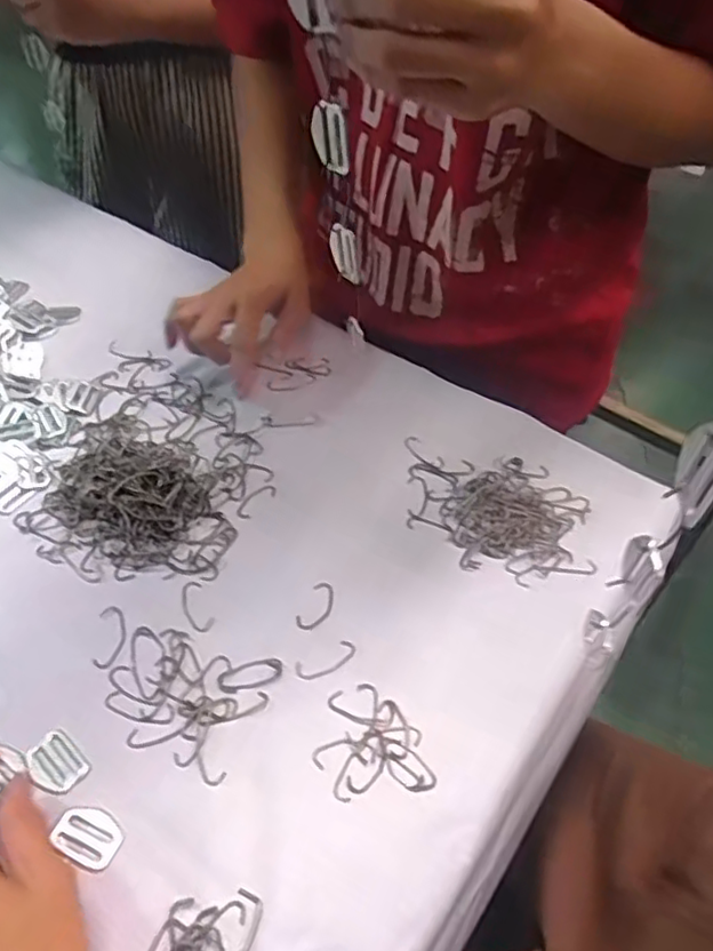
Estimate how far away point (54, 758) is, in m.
0.36
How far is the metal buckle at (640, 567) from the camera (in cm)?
24.6
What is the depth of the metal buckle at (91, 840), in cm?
34.1
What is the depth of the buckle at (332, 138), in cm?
34.1
